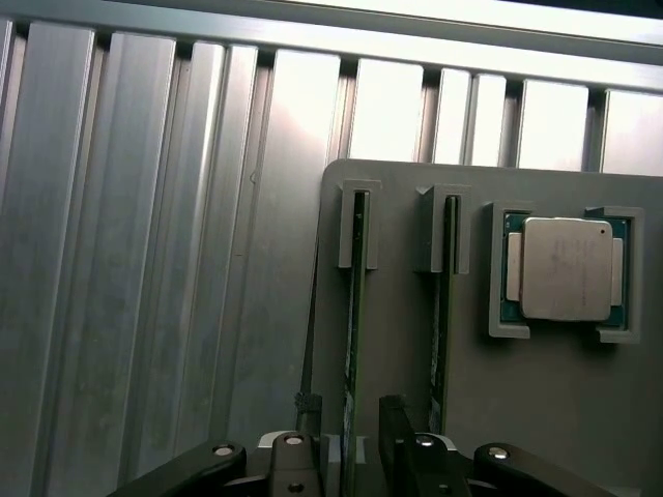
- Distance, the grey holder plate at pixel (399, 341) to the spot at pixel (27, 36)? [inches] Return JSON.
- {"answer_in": 9.0}
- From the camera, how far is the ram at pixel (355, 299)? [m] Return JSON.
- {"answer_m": 0.166}
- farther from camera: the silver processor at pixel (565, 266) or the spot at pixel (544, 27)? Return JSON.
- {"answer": "spot at pixel (544, 27)"}
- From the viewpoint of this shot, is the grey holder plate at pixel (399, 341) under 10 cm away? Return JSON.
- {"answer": false}
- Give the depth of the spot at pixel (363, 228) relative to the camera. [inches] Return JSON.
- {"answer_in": 6.3}
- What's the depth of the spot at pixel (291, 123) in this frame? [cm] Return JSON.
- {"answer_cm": 19.2}
